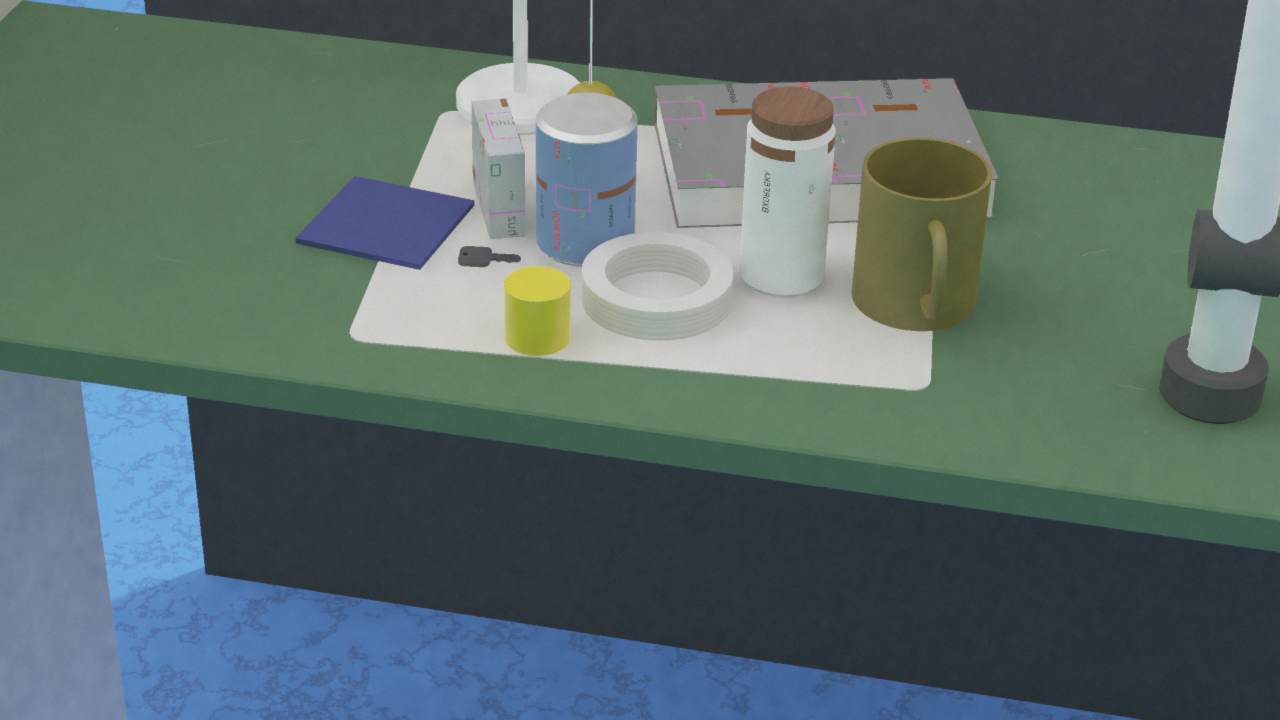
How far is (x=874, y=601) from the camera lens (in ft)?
8.626

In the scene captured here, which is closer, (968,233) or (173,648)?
(968,233)

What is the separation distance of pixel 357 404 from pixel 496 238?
0.217 m

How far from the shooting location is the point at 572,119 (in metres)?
1.669

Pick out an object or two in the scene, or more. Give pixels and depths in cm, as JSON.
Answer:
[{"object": "mug", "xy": [920, 237], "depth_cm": 160.5}, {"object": "key", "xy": [483, 256], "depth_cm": 171.3}]

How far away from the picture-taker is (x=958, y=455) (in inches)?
60.11

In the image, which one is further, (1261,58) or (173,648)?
(173,648)

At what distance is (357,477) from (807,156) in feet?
3.926

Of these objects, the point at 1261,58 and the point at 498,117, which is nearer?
the point at 1261,58

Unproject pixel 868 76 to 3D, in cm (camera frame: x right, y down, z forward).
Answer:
(22.4, -27.8, 227.1)

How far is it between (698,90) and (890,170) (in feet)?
0.846

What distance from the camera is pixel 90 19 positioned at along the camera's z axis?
203.9 cm

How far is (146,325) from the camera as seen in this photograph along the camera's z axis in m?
1.635

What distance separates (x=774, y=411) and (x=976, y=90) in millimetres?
789

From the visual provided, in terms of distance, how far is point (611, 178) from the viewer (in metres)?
1.670

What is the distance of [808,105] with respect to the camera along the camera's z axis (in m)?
1.620

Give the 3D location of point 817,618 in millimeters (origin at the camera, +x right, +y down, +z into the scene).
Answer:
(204, 297, 2660)

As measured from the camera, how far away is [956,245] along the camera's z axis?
161.3cm
